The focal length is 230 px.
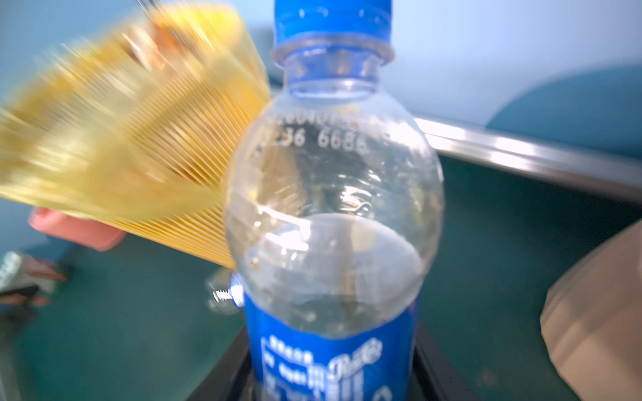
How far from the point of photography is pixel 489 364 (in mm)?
272

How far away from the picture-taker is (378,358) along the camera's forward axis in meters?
0.054

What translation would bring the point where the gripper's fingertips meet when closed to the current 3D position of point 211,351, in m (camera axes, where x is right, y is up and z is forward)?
(-0.172, -0.194, 0.259)

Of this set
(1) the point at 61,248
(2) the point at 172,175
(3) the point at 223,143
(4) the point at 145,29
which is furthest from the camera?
(1) the point at 61,248

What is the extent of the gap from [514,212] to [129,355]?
667 mm

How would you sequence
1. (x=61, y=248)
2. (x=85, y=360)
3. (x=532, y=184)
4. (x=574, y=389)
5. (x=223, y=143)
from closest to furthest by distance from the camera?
(x=223, y=143) < (x=574, y=389) < (x=532, y=184) < (x=85, y=360) < (x=61, y=248)

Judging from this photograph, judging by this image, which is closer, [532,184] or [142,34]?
[142,34]

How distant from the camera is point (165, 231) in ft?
0.783

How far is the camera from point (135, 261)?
48.1cm

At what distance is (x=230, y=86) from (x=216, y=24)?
11.9 centimetres

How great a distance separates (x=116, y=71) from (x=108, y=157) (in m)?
0.234

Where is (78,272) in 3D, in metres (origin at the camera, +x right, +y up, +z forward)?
(-0.543, -0.185, 0.503)

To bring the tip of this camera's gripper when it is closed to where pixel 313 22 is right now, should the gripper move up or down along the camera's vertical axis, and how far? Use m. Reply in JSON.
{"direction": "up", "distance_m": 0.088}

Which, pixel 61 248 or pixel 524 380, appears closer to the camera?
pixel 524 380

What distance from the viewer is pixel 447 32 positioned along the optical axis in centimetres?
28.4

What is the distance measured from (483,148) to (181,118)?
38.6 cm

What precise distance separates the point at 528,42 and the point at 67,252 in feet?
3.097

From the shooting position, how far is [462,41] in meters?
0.283

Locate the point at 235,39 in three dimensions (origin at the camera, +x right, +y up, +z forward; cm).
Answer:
(-7.7, 12.0, 20.1)

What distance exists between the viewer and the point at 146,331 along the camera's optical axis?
394 mm

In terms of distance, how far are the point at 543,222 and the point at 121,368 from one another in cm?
70.2

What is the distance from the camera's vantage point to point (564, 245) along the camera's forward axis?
31.6cm

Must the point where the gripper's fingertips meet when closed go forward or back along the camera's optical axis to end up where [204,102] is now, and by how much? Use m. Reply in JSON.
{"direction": "forward", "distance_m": 0.097}

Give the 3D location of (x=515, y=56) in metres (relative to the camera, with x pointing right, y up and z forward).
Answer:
(0.229, 0.141, 0.267)

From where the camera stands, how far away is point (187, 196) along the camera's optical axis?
0.654ft

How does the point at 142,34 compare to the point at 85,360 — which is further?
the point at 85,360

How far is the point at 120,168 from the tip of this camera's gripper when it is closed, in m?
0.169
